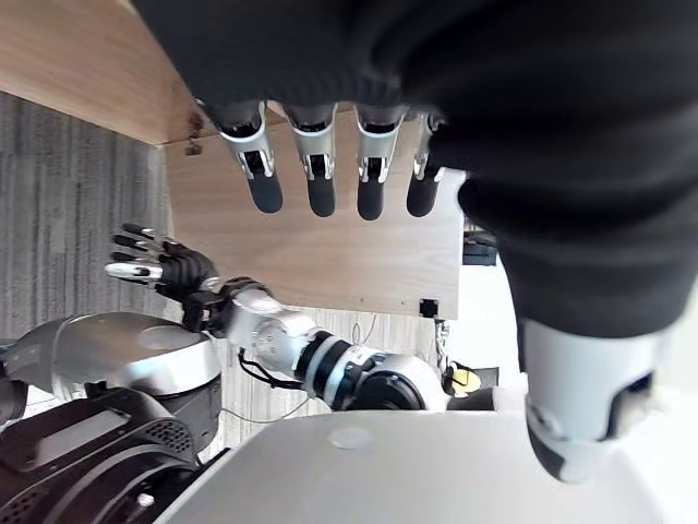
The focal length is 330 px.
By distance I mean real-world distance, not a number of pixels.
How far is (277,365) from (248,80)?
1.112 ft

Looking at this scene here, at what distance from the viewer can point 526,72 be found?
49mm

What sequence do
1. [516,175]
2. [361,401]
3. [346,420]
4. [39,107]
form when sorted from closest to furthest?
[516,175], [346,420], [361,401], [39,107]

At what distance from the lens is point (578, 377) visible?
0.08 metres

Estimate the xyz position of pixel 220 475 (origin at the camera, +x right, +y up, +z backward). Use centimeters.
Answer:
(-7.3, -10.7, -17.4)

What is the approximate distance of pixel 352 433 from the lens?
20.2cm

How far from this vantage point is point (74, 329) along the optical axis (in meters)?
0.33

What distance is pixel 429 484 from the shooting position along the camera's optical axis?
0.524 feet

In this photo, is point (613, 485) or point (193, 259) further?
point (193, 259)

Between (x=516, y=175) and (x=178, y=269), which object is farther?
(x=178, y=269)

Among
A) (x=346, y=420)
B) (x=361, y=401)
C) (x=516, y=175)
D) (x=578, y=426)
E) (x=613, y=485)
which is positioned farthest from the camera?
(x=361, y=401)

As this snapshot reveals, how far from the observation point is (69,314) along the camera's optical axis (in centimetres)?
74.0

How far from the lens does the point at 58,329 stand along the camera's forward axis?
33.4 centimetres

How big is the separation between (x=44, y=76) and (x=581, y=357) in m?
0.97

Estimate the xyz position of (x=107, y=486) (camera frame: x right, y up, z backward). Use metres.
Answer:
(-0.131, -0.112, -0.171)

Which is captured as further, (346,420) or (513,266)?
(346,420)

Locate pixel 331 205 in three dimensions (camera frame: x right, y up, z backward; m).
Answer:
(-0.016, 0.037, -0.188)

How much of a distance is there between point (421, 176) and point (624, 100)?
128 millimetres

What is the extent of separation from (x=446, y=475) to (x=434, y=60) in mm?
180

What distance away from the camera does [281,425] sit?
0.723 ft

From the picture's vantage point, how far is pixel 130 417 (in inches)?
8.85

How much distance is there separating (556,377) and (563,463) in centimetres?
3.5

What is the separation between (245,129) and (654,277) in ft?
0.41
